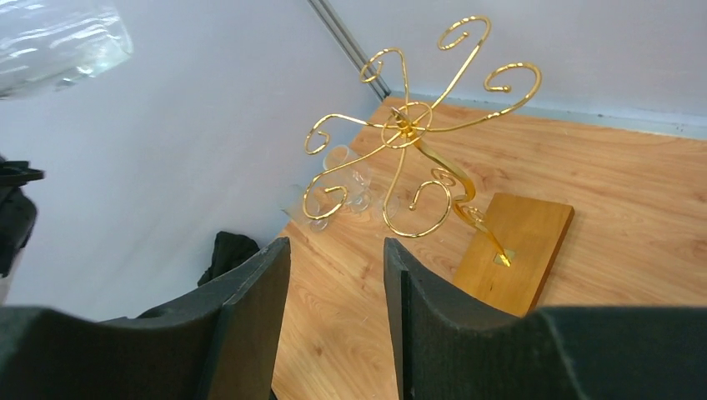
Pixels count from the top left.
- Tell me the distance from the viewpoint to the spot at pixel [540, 209]. In cm, please. Round it. Digits only.
= 54
- Which one is farther, camera-wise: the spot at pixel [662, 110] or the spot at pixel [384, 152]?
= spot at pixel [384, 152]
- How far does the spot at pixel [662, 110] sit from the spot at pixel [540, 209] in cm? Round it. Digits only.
= 23
- How far does the spot at pixel [157, 246] lie from the point of view of this shot in cm? Round it. Digits only.
= 83
- Is the camera closer to the spot at pixel [124, 66] than to the spot at pixel [592, 82]? Answer yes or no.
= no
